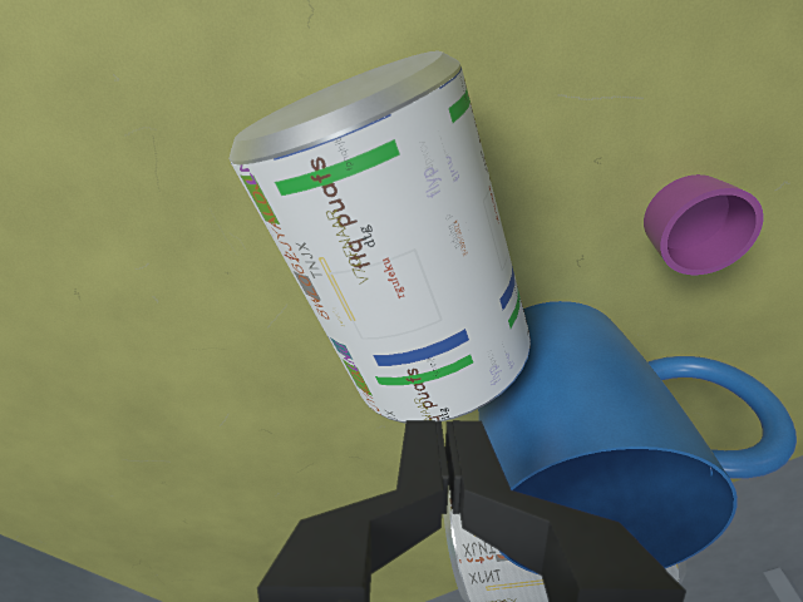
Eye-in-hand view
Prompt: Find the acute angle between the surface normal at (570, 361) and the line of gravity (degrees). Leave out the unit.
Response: 87

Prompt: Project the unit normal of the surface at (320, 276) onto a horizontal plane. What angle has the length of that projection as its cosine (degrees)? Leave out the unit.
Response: 60

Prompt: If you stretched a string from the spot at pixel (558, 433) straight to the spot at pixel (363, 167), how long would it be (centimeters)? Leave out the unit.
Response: 10.7

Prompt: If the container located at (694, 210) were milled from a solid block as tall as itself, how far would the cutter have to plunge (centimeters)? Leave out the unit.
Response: 1.6

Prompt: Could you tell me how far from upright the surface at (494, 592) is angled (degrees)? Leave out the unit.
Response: 80

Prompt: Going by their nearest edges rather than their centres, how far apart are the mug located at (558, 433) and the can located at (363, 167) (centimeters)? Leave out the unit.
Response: 0.9

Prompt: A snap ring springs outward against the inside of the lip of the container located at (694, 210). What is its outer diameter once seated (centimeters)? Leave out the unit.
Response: 3.2

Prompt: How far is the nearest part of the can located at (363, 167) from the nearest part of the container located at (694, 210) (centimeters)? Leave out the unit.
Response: 5.9

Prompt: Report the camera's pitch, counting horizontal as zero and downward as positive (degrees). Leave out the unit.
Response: 56

